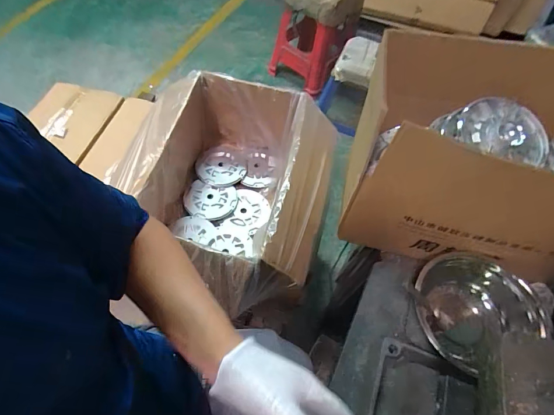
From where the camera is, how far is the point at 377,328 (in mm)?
673

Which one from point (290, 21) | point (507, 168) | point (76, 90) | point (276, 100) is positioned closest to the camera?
point (507, 168)

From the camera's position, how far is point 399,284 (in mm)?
697

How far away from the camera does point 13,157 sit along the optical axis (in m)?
0.207

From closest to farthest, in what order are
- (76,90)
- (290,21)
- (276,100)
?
(276,100)
(76,90)
(290,21)

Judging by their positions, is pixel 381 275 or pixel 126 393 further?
pixel 381 275

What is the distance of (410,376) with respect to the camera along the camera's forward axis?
566 mm

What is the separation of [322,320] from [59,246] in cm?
88.3

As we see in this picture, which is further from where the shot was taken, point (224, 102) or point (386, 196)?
point (224, 102)

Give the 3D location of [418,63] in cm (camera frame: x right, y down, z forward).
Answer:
(25.2, -25.8, 68.7)

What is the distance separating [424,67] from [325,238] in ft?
3.086

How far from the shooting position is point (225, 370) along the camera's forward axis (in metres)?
0.279

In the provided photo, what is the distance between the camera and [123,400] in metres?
0.297

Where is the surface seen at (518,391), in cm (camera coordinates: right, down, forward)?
(21.6, 16.8, 32.1)

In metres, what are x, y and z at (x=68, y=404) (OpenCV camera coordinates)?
(-0.154, 0.145, 0.219)

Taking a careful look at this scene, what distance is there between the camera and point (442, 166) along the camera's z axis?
56.3 centimetres

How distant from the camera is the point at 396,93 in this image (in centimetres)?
73.8

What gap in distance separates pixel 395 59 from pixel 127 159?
1.808ft

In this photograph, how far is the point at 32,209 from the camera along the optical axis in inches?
8.42

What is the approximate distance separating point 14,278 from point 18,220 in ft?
0.126

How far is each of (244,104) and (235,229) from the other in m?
0.313

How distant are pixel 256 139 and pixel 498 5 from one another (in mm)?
1783

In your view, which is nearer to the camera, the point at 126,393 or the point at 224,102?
the point at 126,393
